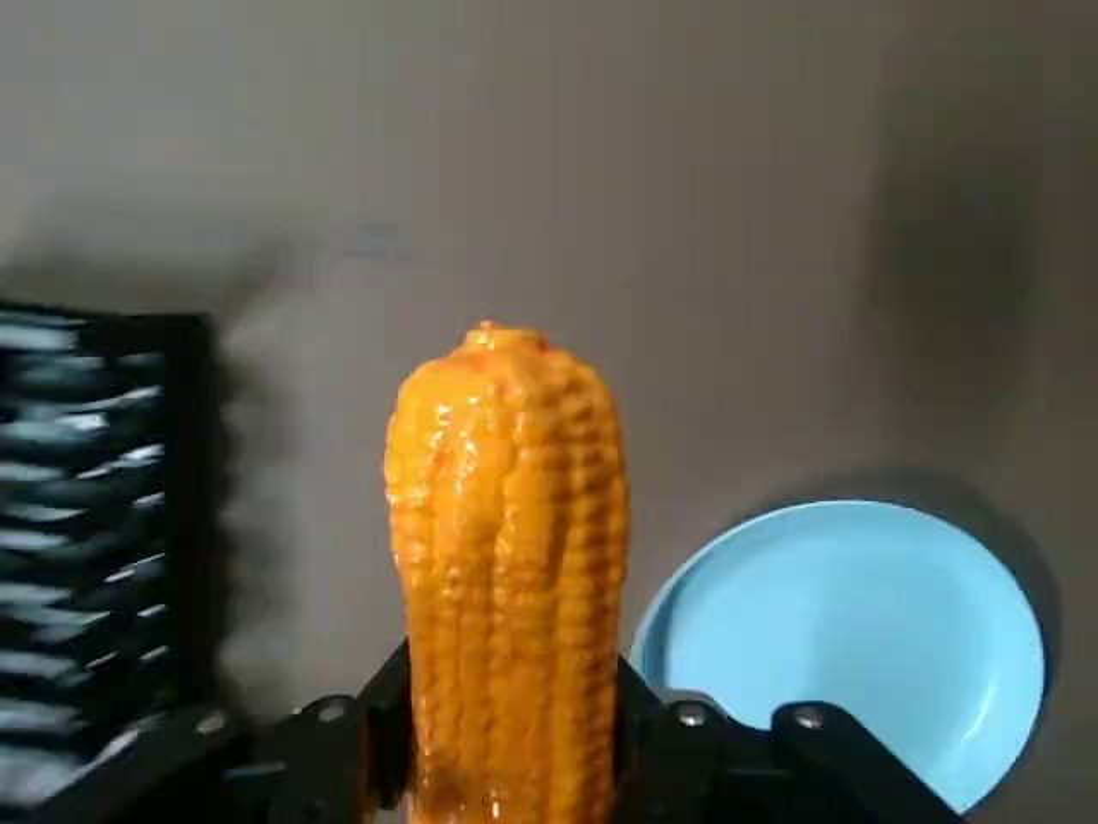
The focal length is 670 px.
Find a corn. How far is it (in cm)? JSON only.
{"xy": [505, 467], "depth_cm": 10.0}
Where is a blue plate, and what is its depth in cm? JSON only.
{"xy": [867, 608], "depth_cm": 30.7}
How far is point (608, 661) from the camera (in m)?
0.112
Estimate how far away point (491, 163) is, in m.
0.281
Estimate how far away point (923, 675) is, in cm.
31.3
